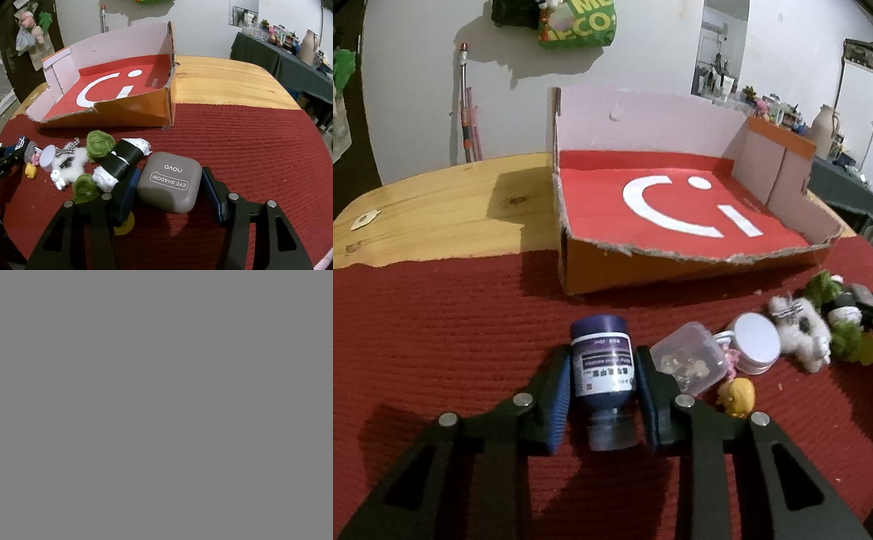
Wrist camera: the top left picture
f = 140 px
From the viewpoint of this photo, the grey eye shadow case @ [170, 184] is 4 inches away.
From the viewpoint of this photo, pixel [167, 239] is 3 inches away.
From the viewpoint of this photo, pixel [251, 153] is 5 inches away.
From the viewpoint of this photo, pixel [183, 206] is 3 inches away.
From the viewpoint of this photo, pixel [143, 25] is 9 inches away.
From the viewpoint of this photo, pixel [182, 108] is 7 inches away.
